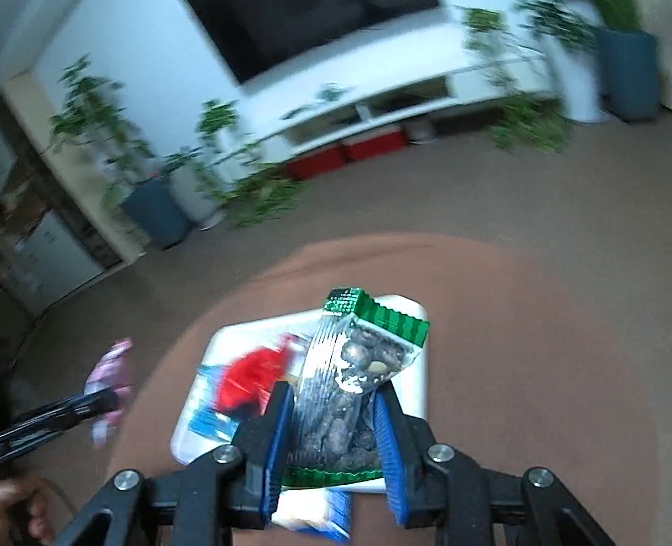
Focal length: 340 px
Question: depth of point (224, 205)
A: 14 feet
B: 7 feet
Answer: B

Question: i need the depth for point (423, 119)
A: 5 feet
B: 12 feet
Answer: A

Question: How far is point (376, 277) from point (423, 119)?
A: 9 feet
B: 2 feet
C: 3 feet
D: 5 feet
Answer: D

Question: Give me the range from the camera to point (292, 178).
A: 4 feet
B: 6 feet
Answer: B

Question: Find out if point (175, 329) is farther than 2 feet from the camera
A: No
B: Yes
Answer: B

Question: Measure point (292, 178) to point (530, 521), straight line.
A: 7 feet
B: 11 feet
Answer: A

